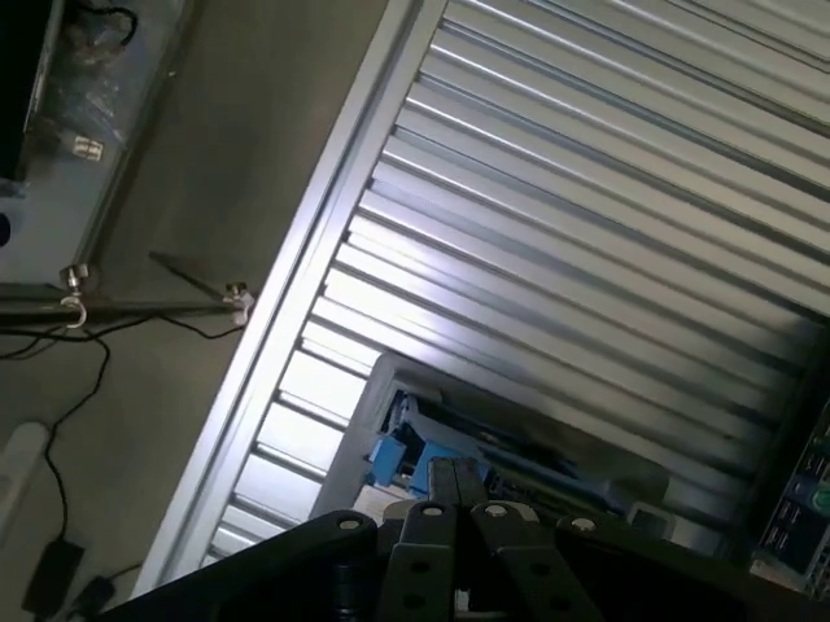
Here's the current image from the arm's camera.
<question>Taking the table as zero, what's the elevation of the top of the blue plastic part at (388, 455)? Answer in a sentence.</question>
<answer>The top of the blue plastic part at (388, 455) is 164 mm above the table.</answer>
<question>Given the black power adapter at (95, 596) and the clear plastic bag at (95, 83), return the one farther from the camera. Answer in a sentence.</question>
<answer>Checking the black power adapter at (95, 596) against the clear plastic bag at (95, 83), the farther from the camera turns out to be the black power adapter.</answer>
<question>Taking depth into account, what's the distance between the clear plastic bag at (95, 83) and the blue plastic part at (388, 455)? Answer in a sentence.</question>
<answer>Measured in 3D, the distance from the clear plastic bag at (95, 83) to the blue plastic part at (388, 455) is 1172 mm.</answer>
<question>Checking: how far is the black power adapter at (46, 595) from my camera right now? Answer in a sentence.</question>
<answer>Seen from the camera, the black power adapter at (46, 595) lies at a depth of 1197 mm.</answer>
